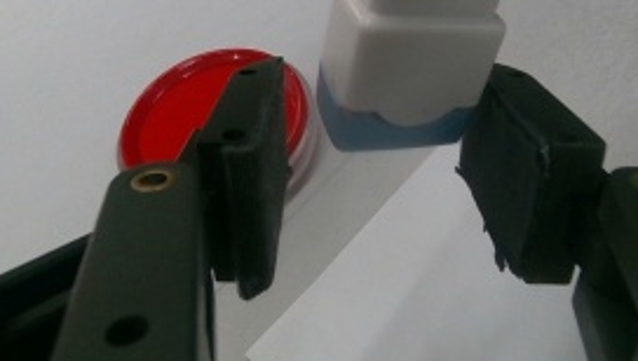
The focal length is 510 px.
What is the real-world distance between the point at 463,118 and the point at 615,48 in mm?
164

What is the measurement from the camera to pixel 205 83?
0.711ft

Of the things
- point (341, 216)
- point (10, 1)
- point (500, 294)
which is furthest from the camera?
point (10, 1)

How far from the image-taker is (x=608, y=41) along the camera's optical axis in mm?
205

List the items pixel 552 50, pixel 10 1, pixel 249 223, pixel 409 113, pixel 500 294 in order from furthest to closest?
pixel 10 1 → pixel 552 50 → pixel 500 294 → pixel 409 113 → pixel 249 223

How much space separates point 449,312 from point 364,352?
0.029 meters

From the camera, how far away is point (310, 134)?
202mm

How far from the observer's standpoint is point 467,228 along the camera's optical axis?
0.568 feet

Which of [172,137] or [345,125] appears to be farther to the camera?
[172,137]

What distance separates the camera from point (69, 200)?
213 millimetres

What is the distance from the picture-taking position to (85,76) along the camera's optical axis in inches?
9.97

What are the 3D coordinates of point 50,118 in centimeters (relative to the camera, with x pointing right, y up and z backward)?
(-12.5, 2.9, -24.2)

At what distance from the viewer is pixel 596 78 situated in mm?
196

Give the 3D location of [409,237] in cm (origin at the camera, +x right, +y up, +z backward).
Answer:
(3.1, -2.0, -17.6)

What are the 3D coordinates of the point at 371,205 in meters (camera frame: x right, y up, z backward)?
(0.019, -0.009, -0.185)

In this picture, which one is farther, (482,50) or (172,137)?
(172,137)

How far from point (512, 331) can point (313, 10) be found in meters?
0.173

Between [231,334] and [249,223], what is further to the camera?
[231,334]

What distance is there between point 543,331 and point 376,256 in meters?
0.056

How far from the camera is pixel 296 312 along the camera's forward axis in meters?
0.169

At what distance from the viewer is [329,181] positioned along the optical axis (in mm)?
194

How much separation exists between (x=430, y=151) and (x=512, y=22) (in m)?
0.080
